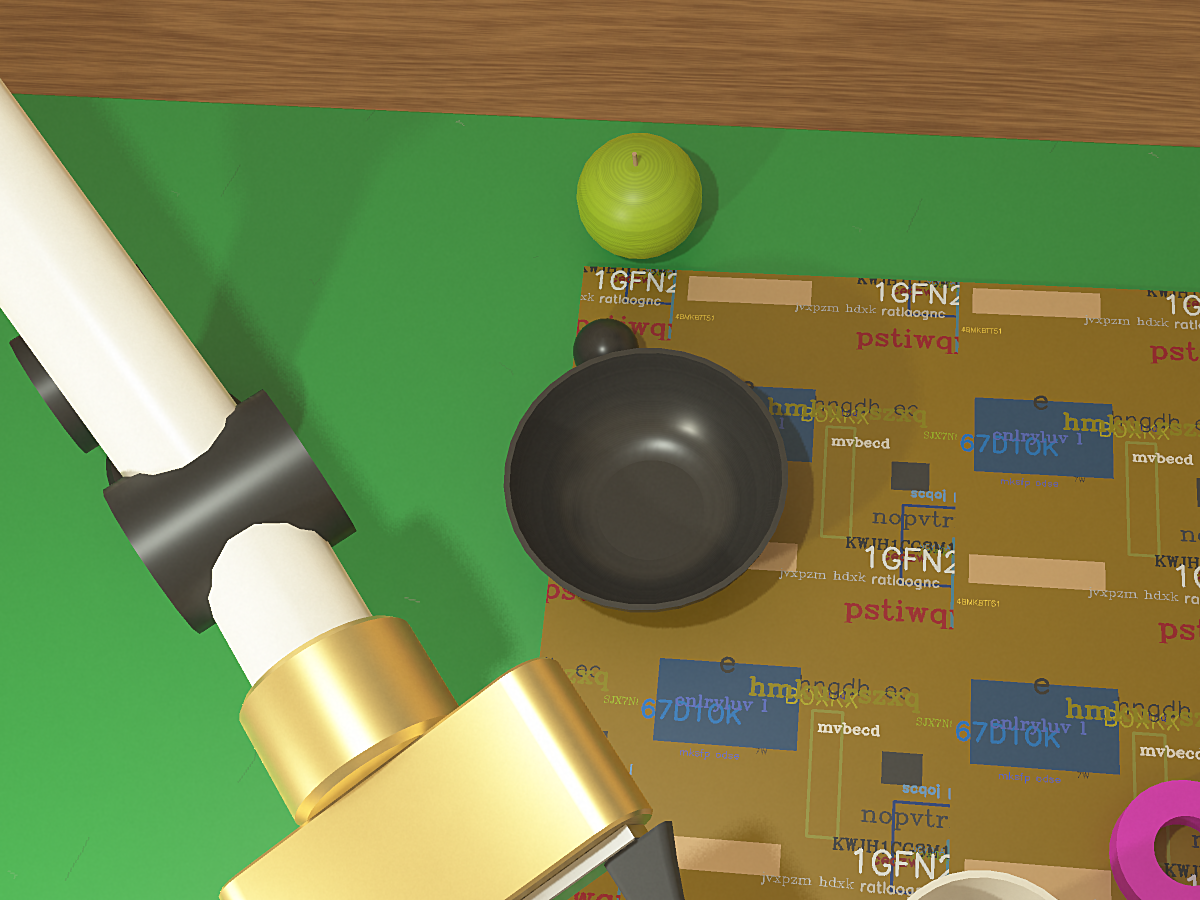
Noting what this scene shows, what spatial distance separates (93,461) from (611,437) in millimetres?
285

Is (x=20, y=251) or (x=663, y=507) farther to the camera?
(x=663, y=507)

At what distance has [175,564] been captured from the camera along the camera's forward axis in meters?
0.610

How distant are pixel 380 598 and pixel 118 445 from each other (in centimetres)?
30.6

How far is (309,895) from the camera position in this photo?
58.5cm

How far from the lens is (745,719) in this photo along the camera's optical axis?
0.872 meters

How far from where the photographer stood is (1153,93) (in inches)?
69.26

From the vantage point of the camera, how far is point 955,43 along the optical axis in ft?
5.916

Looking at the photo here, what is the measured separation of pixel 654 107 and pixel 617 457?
943 mm

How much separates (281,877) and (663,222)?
1.501 ft

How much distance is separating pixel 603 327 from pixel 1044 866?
34.7 centimetres

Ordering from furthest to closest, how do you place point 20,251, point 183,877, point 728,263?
point 728,263, point 183,877, point 20,251

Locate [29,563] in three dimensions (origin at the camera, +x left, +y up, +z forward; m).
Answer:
(0.304, -0.061, 0.942)

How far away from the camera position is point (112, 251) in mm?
636

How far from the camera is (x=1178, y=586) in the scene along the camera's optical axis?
34.68 inches

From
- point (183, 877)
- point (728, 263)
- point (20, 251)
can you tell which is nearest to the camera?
point (20, 251)

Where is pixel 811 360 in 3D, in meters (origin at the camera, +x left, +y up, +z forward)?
(-0.114, 0.048, 0.948)

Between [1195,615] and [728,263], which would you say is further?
[728,263]

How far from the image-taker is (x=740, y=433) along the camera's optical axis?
2.978ft

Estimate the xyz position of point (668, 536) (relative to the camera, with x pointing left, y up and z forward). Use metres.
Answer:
(-0.035, -0.045, 0.910)

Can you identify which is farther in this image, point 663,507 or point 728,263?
point 728,263

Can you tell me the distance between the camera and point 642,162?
934mm

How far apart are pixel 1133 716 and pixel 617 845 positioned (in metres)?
0.387
